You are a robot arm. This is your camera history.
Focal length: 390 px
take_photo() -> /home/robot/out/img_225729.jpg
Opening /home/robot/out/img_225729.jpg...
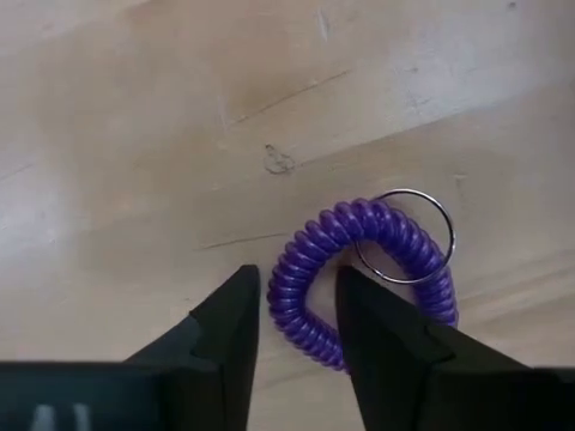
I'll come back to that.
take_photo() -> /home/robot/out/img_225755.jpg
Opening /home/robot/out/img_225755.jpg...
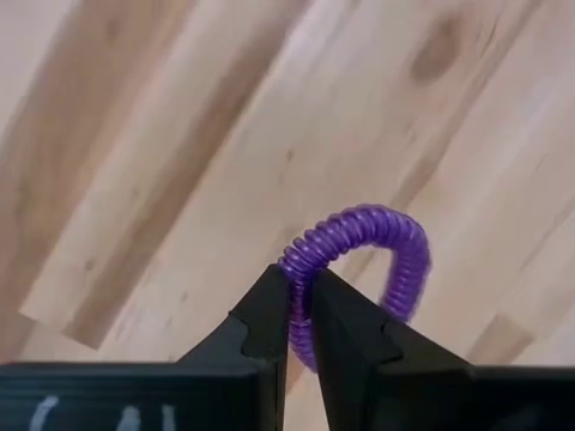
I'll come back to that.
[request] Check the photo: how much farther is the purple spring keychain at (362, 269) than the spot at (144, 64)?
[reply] 3.7 cm
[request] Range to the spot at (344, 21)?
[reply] 18.8 cm
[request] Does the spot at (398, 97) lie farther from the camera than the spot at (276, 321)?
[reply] Yep
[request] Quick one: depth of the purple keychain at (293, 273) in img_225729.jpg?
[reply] 9.1 cm
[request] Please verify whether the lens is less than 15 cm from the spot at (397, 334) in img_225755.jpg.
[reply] Yep
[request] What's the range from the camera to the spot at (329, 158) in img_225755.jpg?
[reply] 19.9 cm
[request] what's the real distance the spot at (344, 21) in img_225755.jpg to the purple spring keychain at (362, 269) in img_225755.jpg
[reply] 12.6 cm
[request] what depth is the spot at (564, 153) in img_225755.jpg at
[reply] 22.0 cm
